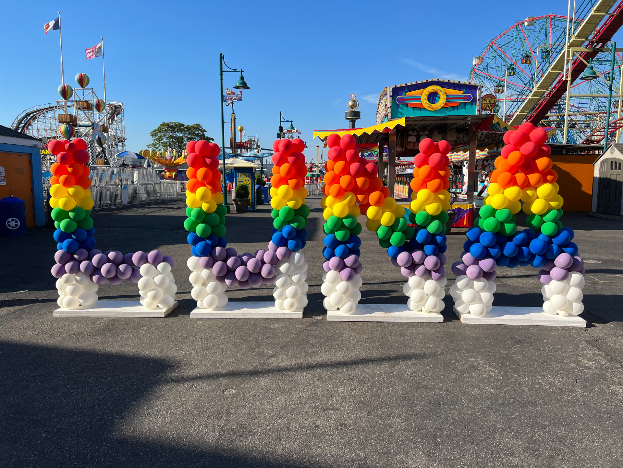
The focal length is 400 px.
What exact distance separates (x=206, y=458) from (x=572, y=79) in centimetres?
2958

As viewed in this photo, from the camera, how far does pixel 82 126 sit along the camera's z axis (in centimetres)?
4500

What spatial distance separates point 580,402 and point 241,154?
49.5m

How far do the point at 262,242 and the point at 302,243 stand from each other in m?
5.84

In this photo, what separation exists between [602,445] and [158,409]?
10.1 ft

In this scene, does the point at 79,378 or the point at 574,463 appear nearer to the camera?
the point at 574,463

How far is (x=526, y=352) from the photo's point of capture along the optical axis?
405 centimetres

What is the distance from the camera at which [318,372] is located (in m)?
3.64

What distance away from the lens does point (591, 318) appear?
505 centimetres

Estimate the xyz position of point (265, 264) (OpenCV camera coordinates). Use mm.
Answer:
(-575, 381, 5000)

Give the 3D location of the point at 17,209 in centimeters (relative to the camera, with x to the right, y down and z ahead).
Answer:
(-846, -70, 1157)

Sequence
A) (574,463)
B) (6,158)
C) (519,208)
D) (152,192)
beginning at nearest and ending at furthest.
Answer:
(574,463), (519,208), (6,158), (152,192)

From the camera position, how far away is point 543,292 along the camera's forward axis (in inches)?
196

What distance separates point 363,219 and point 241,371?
1316 centimetres

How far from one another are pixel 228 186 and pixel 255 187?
15.5 meters

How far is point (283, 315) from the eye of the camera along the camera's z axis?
503 cm

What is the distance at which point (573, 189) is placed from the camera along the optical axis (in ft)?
64.4

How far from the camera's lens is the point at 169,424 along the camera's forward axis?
2.86m

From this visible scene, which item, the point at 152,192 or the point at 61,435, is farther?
the point at 152,192

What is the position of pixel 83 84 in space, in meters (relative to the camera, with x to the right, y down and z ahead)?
(-15.20, -9.98, 26.86)

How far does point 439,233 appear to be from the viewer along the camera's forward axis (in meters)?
4.86

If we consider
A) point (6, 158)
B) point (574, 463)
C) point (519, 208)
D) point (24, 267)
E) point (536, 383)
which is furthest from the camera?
point (6, 158)

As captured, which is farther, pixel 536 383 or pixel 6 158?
pixel 6 158
